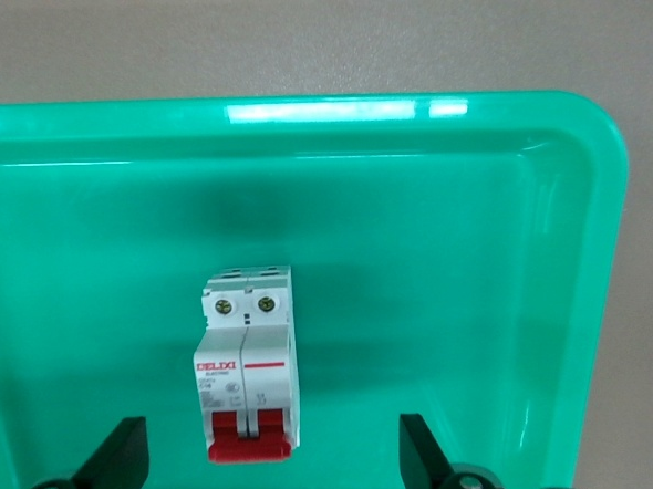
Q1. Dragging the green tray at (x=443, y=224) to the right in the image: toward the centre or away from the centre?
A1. Away from the centre

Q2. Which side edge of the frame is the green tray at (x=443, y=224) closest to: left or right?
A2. Right

